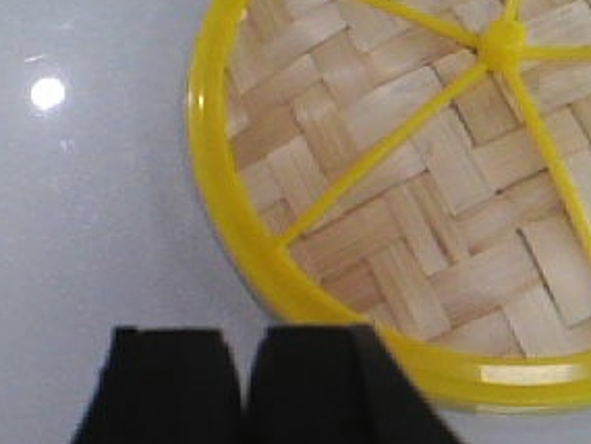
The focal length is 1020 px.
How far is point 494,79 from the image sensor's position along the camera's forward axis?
13.67 inches

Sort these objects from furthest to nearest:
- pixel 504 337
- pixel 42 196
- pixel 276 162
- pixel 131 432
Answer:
pixel 42 196, pixel 276 162, pixel 504 337, pixel 131 432

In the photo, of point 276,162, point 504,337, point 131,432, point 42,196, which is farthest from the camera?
point 42,196

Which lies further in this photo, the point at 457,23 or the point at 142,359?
the point at 457,23

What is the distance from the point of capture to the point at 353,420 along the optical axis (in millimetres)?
101

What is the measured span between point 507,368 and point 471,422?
27 mm

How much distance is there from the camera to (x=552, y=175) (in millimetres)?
338

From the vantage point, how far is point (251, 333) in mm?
360

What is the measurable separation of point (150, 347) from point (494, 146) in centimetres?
24.8

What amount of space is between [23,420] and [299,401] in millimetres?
267

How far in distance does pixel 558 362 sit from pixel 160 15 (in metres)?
0.203

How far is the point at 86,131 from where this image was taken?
391 millimetres

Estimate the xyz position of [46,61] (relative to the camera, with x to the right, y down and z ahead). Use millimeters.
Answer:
(-100, -65, 403)

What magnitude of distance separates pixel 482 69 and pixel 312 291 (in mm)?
95

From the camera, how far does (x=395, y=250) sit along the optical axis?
34.0 centimetres

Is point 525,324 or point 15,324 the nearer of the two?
point 525,324

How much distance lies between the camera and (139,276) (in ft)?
1.209

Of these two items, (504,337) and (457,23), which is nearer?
(504,337)

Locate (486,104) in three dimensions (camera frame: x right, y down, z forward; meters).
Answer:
(0.064, -0.039, 0.345)

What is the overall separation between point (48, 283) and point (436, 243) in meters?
0.139

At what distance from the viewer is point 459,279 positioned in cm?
33.5

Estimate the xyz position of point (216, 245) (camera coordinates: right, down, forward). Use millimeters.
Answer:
(-29, 9, 372)

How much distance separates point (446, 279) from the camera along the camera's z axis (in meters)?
0.336
